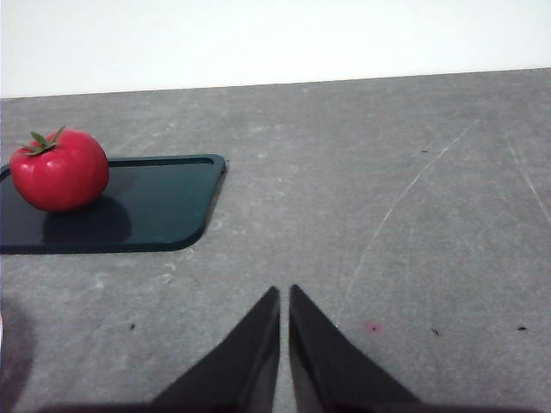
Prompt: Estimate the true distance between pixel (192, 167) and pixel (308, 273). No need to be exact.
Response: about 8 inches

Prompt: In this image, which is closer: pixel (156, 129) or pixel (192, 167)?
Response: pixel (192, 167)

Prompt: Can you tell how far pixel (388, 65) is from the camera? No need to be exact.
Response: about 26 inches

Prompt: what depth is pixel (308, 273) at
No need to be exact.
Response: about 11 inches

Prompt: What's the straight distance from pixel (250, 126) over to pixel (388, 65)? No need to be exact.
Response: about 11 inches

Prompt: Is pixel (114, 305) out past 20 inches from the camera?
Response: nope

